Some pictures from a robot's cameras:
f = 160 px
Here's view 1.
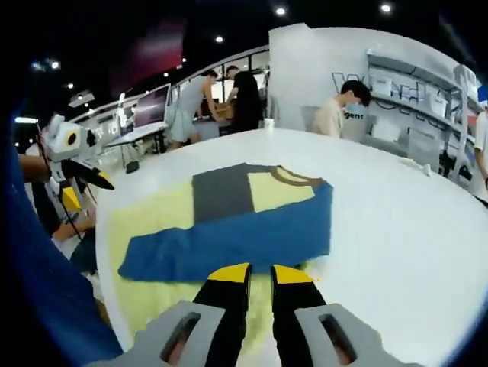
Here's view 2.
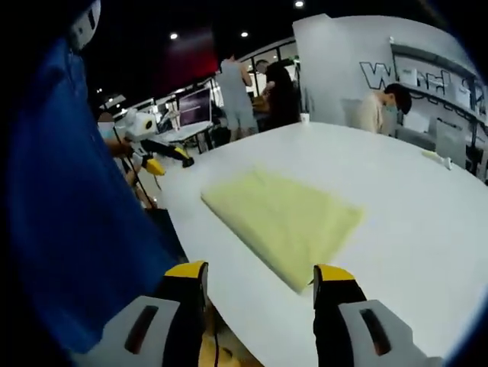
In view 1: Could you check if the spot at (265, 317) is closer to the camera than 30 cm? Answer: Yes.
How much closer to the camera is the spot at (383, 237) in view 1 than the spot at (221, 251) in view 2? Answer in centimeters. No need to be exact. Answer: 11
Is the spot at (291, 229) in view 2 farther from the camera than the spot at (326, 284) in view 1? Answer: Yes.
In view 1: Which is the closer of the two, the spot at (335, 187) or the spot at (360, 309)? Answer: spot at (360, 309)
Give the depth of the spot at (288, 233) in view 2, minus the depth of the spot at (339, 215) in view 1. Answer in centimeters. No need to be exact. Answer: 5
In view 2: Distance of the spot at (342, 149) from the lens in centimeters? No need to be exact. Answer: 60
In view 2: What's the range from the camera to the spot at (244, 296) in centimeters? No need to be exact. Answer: 20
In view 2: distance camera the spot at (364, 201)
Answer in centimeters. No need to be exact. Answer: 32
